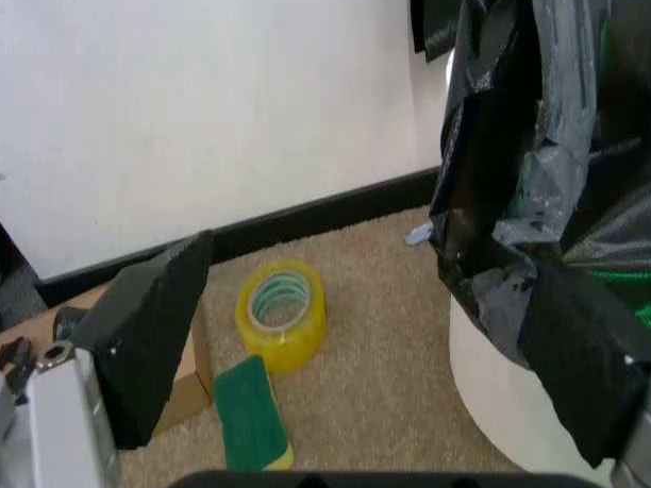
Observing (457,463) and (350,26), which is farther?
(350,26)

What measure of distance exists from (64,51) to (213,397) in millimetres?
367

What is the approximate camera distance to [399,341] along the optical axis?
460mm

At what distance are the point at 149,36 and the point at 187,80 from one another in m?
0.056

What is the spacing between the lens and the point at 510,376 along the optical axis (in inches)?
11.67

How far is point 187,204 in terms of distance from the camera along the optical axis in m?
0.535

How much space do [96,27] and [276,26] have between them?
0.705 feet

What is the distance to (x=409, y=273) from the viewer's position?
0.526 metres

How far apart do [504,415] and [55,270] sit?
65.0cm

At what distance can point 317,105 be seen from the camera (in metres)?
0.499

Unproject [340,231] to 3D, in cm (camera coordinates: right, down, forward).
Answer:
(2.8, -1.6, 59.5)

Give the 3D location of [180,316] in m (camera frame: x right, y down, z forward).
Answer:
(-0.042, 0.016, 0.099)

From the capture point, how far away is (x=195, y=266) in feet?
0.357

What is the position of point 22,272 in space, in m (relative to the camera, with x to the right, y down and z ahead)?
(-0.536, 0.038, 0.597)

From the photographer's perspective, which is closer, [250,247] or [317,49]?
[317,49]

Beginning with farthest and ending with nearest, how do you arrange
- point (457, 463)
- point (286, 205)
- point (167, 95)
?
point (286, 205)
point (167, 95)
point (457, 463)

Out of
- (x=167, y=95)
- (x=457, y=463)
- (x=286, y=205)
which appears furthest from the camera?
(x=286, y=205)

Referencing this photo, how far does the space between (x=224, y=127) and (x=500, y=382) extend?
0.411 m

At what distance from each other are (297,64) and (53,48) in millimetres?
296

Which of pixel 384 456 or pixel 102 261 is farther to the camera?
pixel 102 261

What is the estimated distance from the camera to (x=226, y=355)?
479 millimetres

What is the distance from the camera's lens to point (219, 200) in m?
0.541

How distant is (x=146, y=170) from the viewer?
0.497 meters
